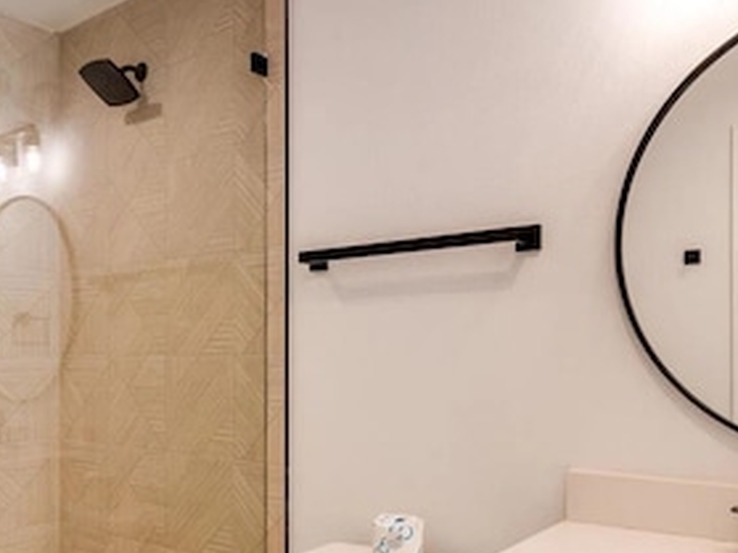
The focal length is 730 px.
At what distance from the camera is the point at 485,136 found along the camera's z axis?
1.71 meters

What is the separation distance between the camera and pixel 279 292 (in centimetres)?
204

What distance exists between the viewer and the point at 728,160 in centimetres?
141

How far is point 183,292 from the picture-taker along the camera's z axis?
82.1 inches

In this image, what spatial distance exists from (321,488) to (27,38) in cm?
144

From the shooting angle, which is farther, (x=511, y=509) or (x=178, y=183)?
(x=178, y=183)

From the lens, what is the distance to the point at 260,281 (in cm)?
207

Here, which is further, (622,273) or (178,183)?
(178,183)

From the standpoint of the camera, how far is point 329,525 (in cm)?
185

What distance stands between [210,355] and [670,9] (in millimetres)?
1392

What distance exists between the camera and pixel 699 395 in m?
1.36

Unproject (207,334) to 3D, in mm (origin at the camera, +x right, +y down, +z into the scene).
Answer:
(-461, 176, 2060)

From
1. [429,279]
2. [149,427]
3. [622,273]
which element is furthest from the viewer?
[149,427]

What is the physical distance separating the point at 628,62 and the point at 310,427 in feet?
3.76

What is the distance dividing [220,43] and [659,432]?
158 centimetres

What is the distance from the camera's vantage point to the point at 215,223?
2.11 meters

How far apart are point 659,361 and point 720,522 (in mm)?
320

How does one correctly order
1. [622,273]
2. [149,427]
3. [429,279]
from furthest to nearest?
[149,427]
[429,279]
[622,273]

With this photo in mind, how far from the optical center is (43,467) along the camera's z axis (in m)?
2.04

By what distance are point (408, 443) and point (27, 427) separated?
1082 mm

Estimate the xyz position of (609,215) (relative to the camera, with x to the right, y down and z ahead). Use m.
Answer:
(0.49, -0.12, 1.52)

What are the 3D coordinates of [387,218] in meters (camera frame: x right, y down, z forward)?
(0.05, -0.13, 1.84)

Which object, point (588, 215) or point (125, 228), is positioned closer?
point (588, 215)
